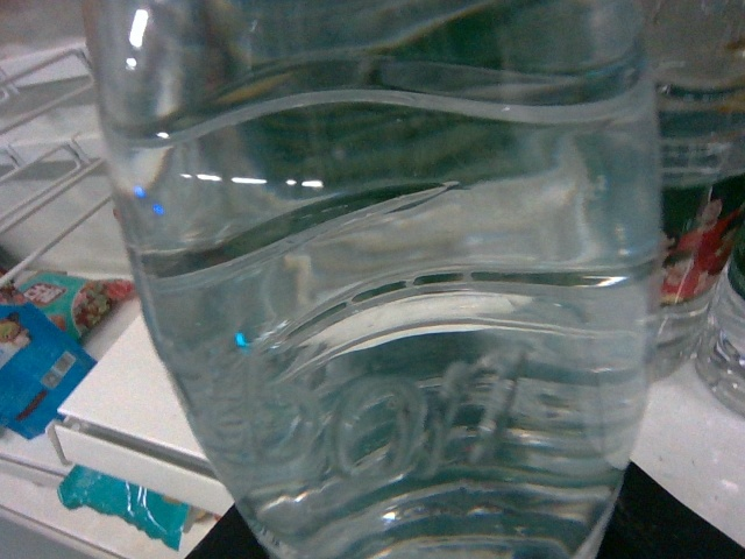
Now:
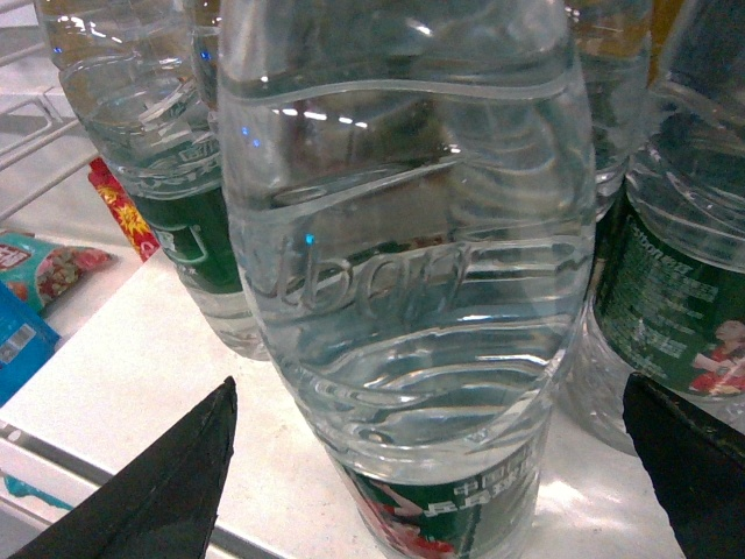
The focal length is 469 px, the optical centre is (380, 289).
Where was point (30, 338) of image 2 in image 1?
[71, 364]
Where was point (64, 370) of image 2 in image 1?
[114, 369]
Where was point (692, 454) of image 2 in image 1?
on the gripper
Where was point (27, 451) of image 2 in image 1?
[90, 437]
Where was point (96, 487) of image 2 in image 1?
[153, 460]
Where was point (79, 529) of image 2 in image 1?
on the gripper
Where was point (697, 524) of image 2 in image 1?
on the gripper
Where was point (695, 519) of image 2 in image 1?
on the gripper
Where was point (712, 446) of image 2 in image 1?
on the gripper
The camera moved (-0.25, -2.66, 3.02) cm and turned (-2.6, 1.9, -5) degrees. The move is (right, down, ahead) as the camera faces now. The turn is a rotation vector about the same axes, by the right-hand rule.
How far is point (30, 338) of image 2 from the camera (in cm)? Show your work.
Match in image 1: (71, 364)
Lens distortion: small
With the camera's turn undone = (71, 364) rotated by (2.6, -1.9, 5) degrees = (45, 315)
Parallax in y = 315 - 338 = -23 px
Pixels from centre = 315 - 289 = 26 px
Depth = (focal length * move down - pixels from centre * move ahead) / parallax = (469 * (-2.66) - 26 * 3.02) / (-23) = (-1247.54 - 78.52) / (-23) = -1326.06 / (-23) = 57.7 cm
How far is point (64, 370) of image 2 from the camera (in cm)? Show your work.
Match in image 1: (114, 369)
Lens distortion: small
With the camera's turn undone = (114, 369) rotated by (2.6, -1.9, 5) degrees = (89, 324)
Parallax in y = 324 - 370 = -46 px
Pixels from centre = 324 - 289 = 35 px
Depth = (focal length * move down - pixels from centre * move ahead) / parallax = (469 * (-2.66) - 35 * 3.02) / (-46) = (-1247.54 - 105.7) / (-46) = -1353.24 / (-46) = 29.4 cm
